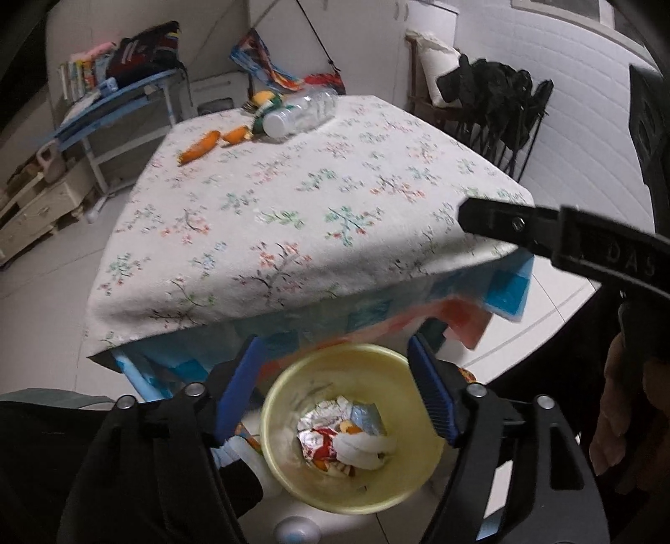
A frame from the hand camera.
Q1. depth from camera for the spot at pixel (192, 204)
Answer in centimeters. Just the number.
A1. 22.4

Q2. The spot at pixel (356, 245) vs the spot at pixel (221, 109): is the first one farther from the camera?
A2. no

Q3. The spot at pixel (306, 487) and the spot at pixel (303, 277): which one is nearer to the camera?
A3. spot at pixel (303, 277)

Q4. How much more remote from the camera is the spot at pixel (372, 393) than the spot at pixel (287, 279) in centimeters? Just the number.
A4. 23.6

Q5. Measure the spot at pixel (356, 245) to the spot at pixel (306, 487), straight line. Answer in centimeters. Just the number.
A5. 30.1

